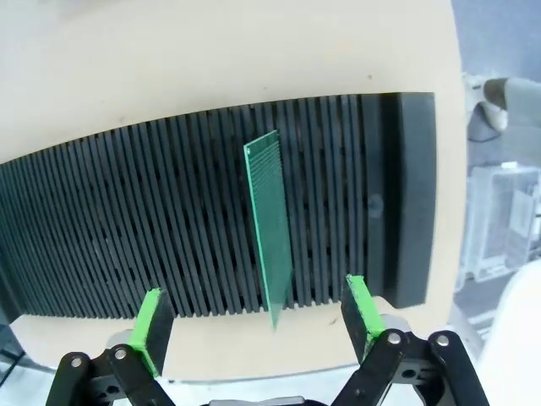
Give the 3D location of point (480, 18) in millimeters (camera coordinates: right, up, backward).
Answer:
(910, 834, -917)

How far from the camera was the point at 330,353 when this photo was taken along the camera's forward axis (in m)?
0.314

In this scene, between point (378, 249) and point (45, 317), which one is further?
point (45, 317)

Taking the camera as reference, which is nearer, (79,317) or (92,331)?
(79,317)

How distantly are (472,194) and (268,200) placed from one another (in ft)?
4.241

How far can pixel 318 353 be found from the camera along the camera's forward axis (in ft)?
1.025

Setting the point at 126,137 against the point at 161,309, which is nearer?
the point at 161,309

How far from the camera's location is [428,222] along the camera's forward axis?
215mm

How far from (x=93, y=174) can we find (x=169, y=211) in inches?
2.93

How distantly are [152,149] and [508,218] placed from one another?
1.556m

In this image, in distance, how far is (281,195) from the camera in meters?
0.223

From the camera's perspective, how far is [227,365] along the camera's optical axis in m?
0.316

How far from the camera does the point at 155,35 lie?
0.209 meters

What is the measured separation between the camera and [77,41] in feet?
0.672

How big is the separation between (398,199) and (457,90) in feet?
0.412

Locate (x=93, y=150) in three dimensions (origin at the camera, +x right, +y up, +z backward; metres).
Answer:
(-0.145, 0.048, -0.217)

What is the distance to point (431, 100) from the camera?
186 mm
